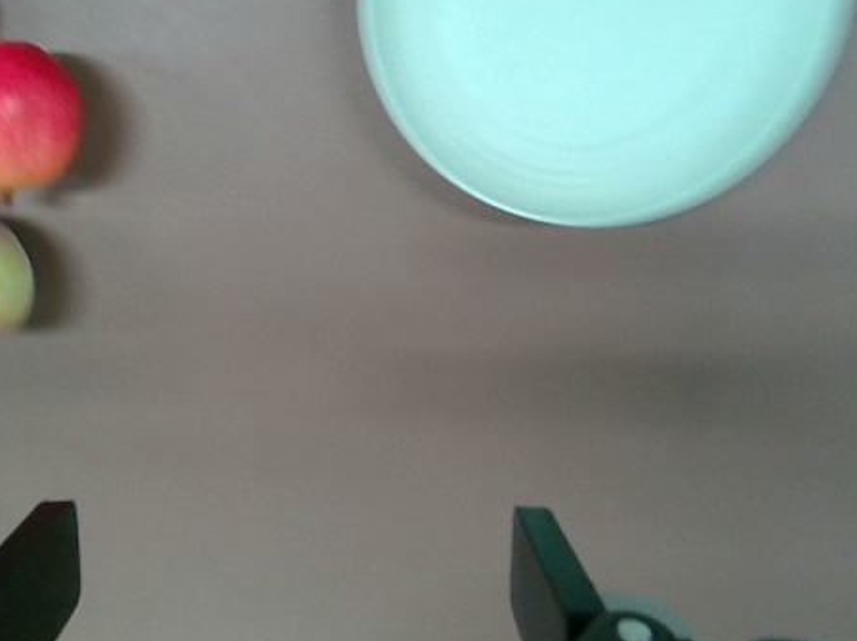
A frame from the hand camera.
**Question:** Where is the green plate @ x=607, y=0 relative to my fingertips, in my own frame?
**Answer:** 5.7 inches right, then 6.4 inches up, then 9.0 inches forward

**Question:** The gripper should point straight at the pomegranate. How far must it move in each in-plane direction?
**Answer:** 6.2 inches left, then 4.1 inches up

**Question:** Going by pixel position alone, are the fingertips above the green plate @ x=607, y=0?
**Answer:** No

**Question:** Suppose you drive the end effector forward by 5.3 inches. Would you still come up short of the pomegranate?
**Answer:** Yes

